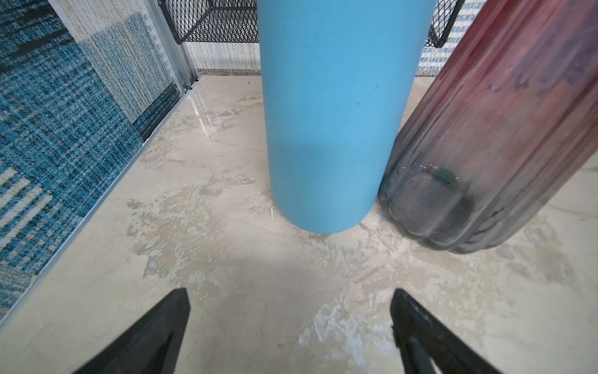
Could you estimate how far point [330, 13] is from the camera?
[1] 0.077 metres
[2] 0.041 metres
[1]
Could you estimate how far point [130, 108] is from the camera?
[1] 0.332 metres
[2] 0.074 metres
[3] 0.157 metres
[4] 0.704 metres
[1]
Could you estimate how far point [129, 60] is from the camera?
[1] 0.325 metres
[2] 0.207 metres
[1]
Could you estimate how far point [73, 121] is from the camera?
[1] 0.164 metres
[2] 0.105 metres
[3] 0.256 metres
[3]
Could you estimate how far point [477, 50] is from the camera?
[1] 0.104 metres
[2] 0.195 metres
[1]
